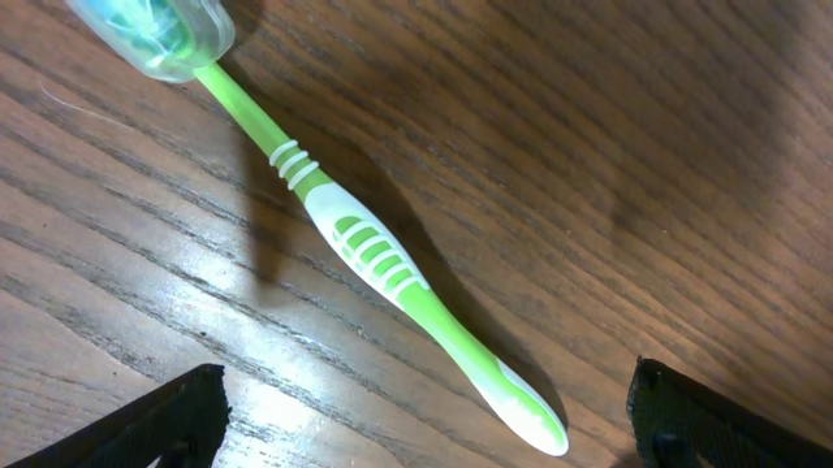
How far is the toothbrush from the end effector fingertips in inches?
About 3.7 inches from the toothbrush.
